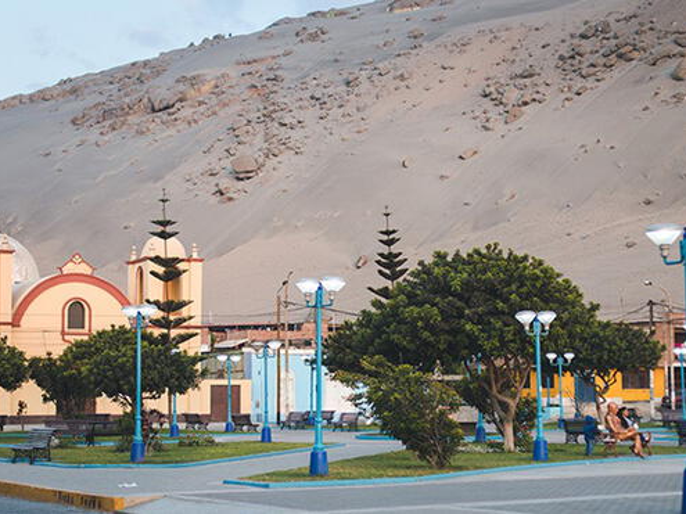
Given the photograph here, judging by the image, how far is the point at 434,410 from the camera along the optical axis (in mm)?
23674

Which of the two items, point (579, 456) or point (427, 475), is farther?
point (579, 456)

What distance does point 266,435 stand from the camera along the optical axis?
35.0m

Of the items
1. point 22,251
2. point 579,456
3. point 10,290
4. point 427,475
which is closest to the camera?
point 427,475

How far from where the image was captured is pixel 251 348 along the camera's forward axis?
64.4m

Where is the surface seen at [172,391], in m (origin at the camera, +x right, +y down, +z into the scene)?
(-5.62, 4.43, 39.94)

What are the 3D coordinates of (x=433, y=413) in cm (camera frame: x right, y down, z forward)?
(175, 304, 2366)

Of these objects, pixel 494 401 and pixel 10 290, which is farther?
pixel 10 290

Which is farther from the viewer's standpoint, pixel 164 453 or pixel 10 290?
pixel 10 290

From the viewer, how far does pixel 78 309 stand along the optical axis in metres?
58.0

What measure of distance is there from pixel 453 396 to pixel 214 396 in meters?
37.7

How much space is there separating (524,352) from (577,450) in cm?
273

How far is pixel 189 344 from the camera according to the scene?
59.6 metres

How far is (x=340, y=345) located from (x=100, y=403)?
16.9 meters

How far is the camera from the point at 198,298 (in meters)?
60.4

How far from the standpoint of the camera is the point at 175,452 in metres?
30.4

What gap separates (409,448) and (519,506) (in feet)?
25.3

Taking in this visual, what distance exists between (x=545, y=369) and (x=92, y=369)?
51.3ft

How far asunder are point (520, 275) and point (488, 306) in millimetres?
1226

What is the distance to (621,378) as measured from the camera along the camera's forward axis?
6243cm

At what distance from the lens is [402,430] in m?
23.9

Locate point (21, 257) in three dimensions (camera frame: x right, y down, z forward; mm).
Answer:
(-17390, 0, 65317)

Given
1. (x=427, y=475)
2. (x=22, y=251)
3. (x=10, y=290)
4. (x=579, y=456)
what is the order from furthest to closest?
(x=22, y=251)
(x=10, y=290)
(x=579, y=456)
(x=427, y=475)
